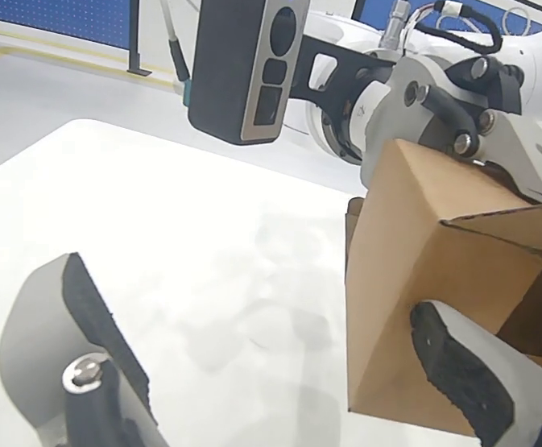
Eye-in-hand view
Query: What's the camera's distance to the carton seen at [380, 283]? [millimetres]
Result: about 127 mm
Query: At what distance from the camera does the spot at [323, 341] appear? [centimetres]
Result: about 33.0 cm
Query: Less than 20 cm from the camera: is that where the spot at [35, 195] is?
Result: no
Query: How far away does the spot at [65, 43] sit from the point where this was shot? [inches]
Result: about 112.3 in
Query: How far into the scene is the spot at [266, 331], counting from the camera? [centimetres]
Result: about 32.4 cm
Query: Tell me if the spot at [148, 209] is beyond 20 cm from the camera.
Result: yes
